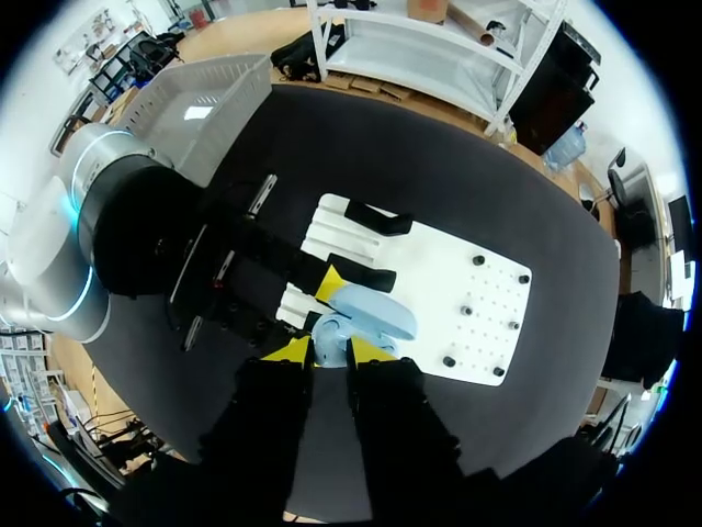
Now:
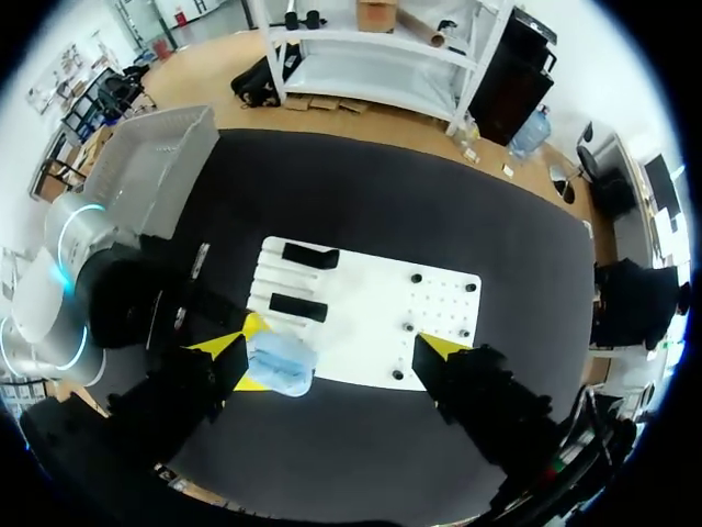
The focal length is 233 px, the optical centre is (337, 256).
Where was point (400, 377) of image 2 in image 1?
[452, 364]
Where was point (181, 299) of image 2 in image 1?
[234, 238]
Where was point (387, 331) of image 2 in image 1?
[446, 311]
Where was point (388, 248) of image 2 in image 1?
[452, 225]
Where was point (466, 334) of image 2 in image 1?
[516, 326]
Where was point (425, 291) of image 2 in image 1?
[484, 275]
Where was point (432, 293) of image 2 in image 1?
[490, 279]
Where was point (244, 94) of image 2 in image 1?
[283, 67]
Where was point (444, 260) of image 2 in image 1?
[500, 247]
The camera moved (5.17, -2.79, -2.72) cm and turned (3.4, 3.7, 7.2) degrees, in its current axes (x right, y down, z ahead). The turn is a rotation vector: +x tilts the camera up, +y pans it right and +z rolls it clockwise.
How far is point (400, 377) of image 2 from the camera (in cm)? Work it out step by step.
Same point in image 1: (452, 364)
Lens distortion: too large to triangulate
Estimated depth ≈ 24.2 cm
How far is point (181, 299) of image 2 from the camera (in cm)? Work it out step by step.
Same point in image 1: (234, 238)
Lens distortion: too large to triangulate
Estimated depth ≈ 15.6 cm
